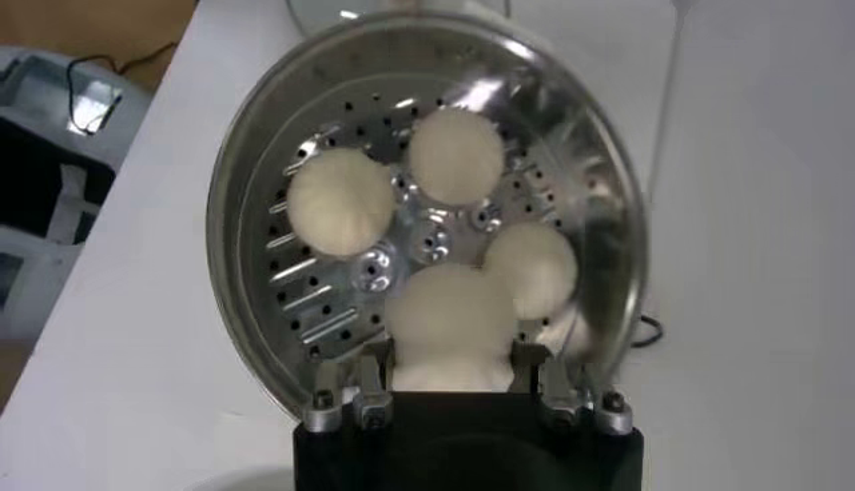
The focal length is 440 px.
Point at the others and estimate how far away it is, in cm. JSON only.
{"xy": [341, 200], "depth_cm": 28.8}
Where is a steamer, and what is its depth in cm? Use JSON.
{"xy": [233, 239], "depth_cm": 28.2}
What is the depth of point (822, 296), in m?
0.593
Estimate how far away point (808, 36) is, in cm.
61.9
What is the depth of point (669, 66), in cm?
64.5
